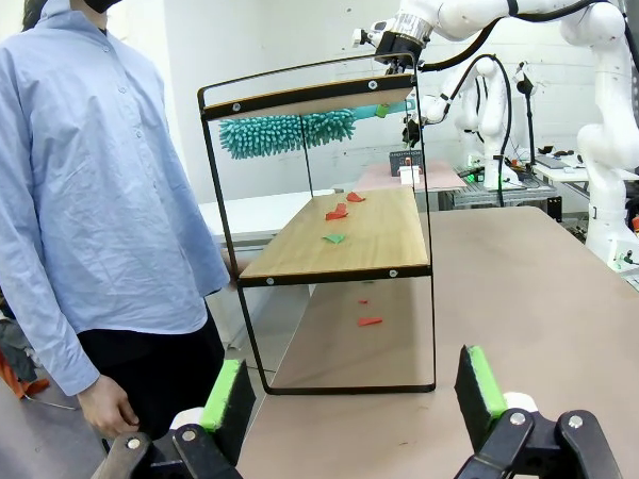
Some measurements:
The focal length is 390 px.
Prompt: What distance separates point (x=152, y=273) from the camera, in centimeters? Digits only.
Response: 59.6

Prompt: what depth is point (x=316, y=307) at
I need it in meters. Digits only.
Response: 0.660

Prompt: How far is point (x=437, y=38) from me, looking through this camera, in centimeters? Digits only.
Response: 316.9

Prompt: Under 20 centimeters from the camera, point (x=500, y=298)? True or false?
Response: false

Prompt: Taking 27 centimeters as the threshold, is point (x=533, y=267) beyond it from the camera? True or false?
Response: true

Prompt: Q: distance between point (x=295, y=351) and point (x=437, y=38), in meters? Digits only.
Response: 3.519

